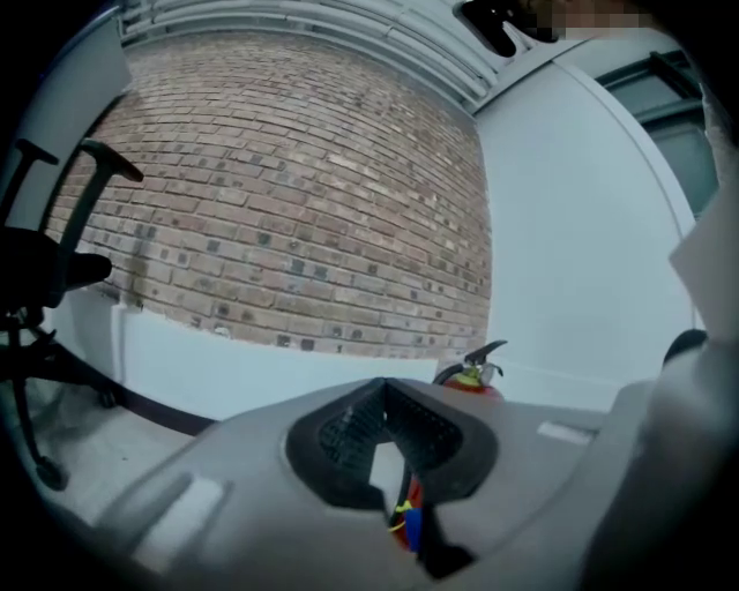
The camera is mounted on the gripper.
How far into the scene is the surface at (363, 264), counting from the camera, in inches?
about 23.1 inches

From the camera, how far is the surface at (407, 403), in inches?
about 3.3 inches

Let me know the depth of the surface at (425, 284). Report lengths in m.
about 0.693 metres

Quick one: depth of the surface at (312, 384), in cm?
about 47.3 centimetres

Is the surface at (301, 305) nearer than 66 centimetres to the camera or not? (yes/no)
yes

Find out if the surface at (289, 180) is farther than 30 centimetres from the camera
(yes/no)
yes

